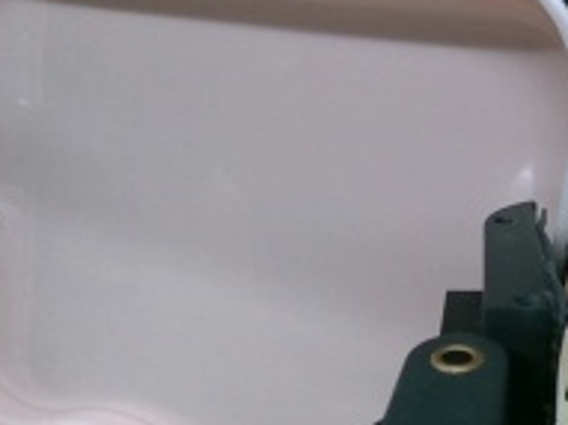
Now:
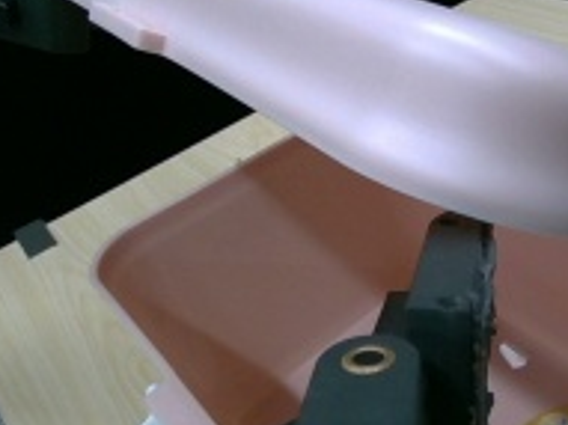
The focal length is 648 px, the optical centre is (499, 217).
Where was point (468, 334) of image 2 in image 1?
on the gripper
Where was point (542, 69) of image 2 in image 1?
moved
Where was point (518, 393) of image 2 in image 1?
out of view
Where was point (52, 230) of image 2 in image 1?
out of view
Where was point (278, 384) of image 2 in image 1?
out of view
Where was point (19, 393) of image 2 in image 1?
out of view
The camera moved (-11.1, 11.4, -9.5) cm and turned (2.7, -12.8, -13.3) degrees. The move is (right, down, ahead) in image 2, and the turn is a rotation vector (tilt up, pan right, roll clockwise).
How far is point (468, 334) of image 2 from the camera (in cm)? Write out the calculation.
Match in image 1: it moves with the camera, so can't triangulate
Depth by eye ≈ 7.2 cm
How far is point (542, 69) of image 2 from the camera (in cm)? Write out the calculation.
Match in image 1: it moved, so can't triangulate
Depth by eye ≈ 8.6 cm
